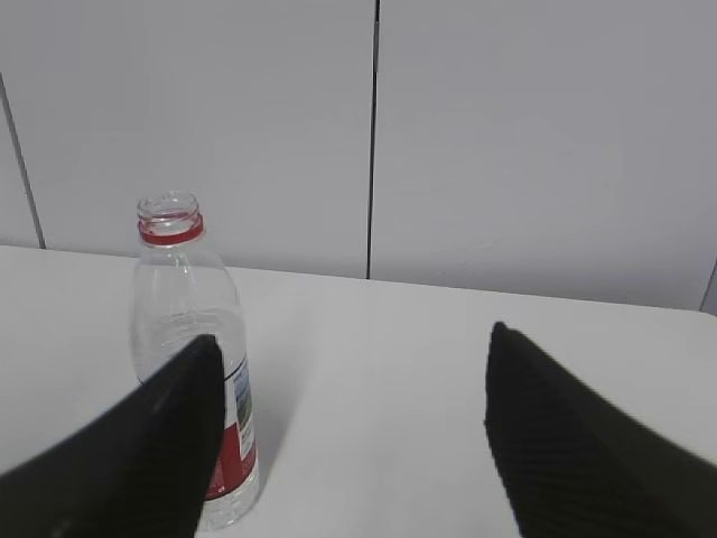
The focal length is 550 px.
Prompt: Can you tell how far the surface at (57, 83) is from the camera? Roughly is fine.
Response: I'd say 60 cm.

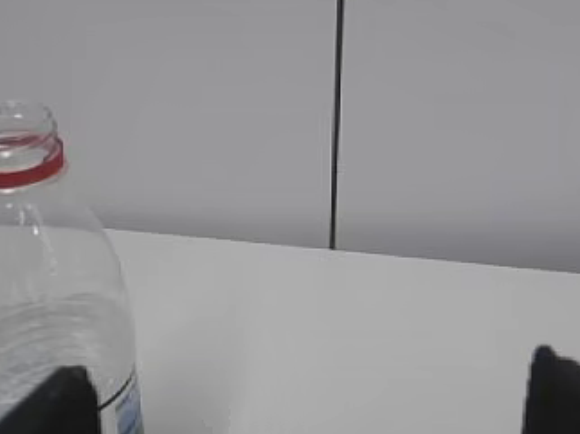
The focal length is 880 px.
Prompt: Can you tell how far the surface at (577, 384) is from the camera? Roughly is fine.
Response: I'd say 11 cm.

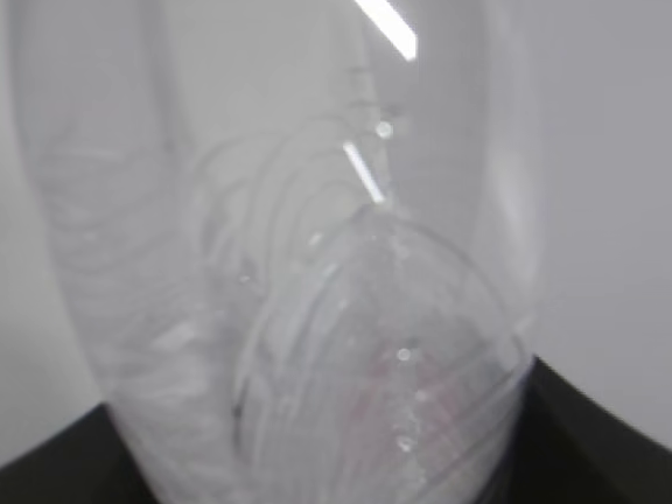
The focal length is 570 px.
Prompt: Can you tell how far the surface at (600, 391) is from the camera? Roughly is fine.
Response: I'd say 31 cm.

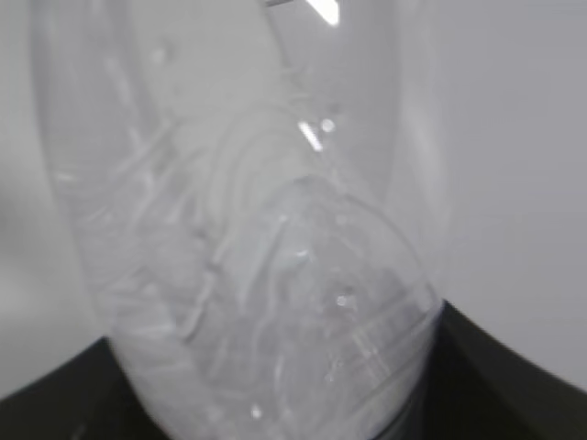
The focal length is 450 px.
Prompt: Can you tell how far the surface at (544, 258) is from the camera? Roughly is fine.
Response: I'd say 30 cm.

